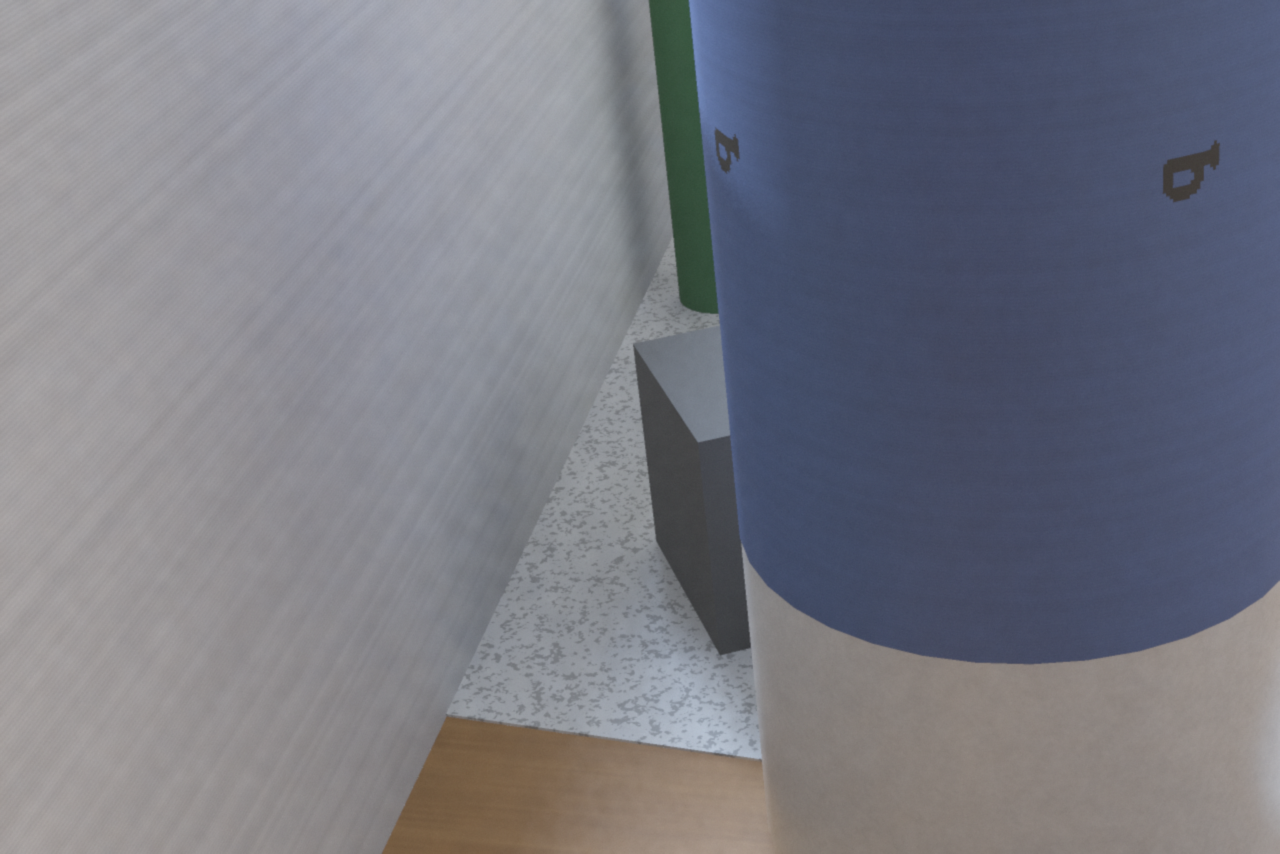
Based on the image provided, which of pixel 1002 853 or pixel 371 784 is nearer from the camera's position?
pixel 1002 853

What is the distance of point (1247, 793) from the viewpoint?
0.202 metres

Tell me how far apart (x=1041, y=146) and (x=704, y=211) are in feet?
0.634

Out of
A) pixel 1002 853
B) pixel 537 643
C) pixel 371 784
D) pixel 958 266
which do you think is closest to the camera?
pixel 958 266

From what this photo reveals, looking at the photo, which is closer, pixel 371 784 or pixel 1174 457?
pixel 1174 457

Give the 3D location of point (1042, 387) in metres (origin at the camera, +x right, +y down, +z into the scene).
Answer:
(0.036, -0.003, 0.172)

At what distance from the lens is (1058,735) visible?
7.47 inches

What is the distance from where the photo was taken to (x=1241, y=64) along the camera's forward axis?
0.163 m

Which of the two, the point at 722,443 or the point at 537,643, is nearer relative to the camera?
the point at 722,443

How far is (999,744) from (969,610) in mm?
16

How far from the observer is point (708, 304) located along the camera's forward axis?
362 mm

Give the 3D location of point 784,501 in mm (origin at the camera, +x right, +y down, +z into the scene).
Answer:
(14, 7, 193)

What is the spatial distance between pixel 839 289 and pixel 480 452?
0.107 m

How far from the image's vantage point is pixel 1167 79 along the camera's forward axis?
161mm

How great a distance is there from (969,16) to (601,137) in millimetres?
186

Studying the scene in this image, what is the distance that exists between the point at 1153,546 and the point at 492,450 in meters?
0.119

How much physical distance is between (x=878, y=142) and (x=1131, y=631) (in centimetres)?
5.4

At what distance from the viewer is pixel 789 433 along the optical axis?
0.188 meters

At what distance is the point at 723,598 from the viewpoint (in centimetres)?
26.0

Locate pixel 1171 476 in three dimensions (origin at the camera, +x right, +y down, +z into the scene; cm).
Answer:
(4.9, 0.5, 17.8)

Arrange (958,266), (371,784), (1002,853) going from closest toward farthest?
(958,266), (1002,853), (371,784)

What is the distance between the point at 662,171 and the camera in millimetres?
389

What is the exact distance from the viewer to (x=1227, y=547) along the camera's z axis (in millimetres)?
185
